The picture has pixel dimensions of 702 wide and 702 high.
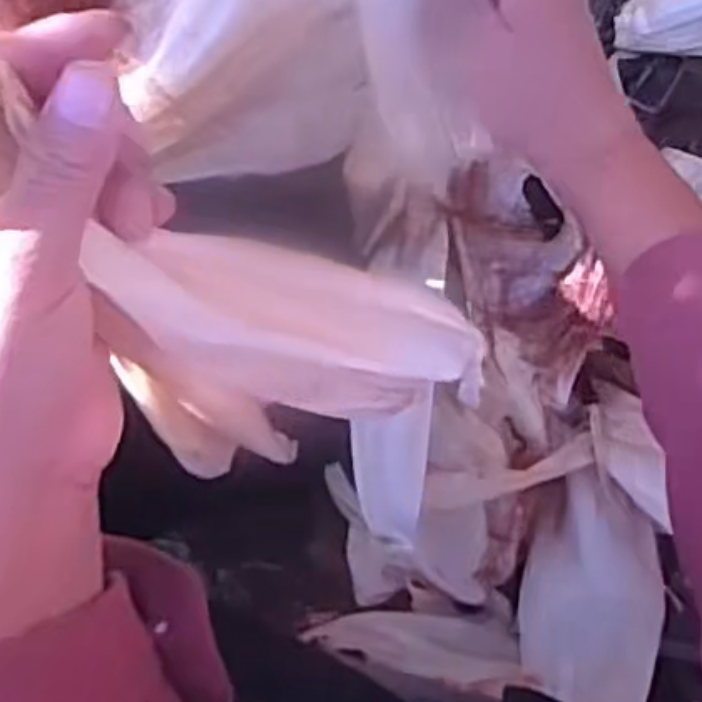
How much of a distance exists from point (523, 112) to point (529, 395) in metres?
0.239

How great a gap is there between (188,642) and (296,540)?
35.1 centimetres

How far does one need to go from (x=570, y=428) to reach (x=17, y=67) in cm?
47.2

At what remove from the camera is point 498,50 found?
386 millimetres

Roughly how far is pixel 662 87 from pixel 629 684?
14.47 inches

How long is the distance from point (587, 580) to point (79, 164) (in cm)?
47.7

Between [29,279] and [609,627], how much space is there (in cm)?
48.6

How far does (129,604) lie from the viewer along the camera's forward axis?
1.066 feet

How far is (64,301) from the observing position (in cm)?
25.5

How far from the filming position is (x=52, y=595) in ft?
0.939

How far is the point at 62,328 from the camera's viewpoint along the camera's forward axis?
0.257 m

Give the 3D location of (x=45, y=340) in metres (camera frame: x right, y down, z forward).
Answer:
(-0.071, -0.005, 0.252)

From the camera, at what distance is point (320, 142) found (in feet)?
1.867

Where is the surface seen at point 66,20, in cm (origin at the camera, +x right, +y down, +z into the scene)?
(-7.4, -8.7, 25.9)

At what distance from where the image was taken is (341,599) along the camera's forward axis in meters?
0.695

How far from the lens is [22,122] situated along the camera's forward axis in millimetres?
261

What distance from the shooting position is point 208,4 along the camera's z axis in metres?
0.470

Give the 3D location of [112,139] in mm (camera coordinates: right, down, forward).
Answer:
(-62, -56, 264)
